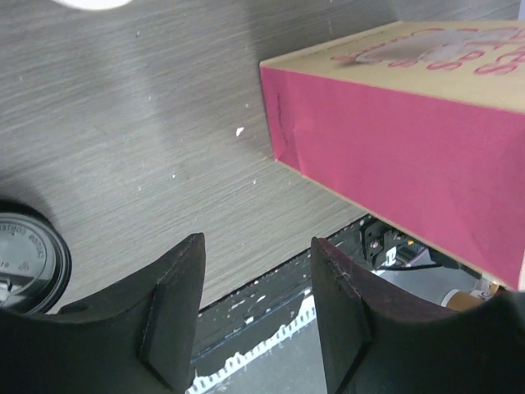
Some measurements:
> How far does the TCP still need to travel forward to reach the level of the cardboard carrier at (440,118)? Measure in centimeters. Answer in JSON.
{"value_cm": 8.2}
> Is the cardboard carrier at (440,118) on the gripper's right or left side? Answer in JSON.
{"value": "right"}
